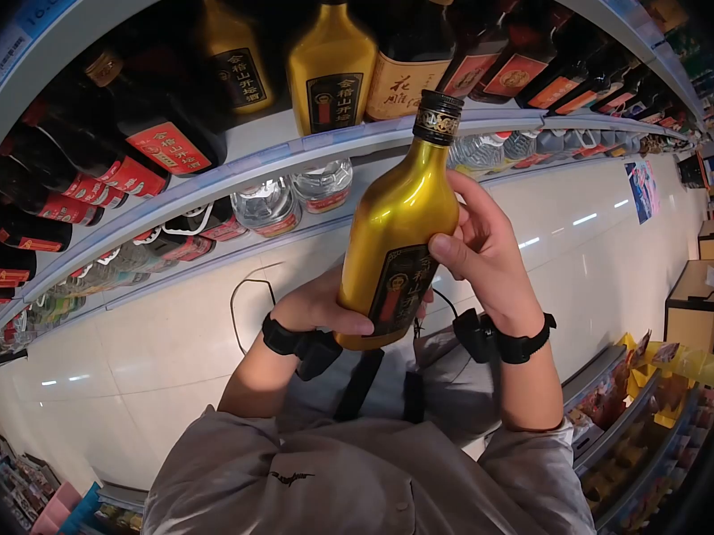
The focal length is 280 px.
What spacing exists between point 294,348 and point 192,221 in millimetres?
319

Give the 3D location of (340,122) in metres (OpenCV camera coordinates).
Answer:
(-0.019, -0.171, 0.291)

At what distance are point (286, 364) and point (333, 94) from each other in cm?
32.3

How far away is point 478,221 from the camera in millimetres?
214

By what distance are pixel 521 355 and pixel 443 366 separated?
19.6 centimetres

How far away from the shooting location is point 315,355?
30.5 cm

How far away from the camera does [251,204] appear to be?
23.62 inches

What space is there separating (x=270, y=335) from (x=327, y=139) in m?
0.248

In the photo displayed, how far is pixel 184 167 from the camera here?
27.6cm

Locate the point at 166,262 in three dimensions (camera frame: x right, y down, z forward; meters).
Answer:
(-0.468, -0.011, 0.558)

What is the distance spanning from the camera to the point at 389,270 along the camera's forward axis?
0.203 m

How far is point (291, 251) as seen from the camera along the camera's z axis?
0.801 metres

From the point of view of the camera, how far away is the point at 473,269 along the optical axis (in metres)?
0.196

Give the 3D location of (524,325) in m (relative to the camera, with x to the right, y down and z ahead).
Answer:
(0.158, 0.054, 0.220)

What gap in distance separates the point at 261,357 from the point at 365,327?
0.173 metres

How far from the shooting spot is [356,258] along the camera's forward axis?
0.693ft

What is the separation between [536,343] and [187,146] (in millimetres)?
421

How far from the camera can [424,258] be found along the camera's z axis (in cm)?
20.7
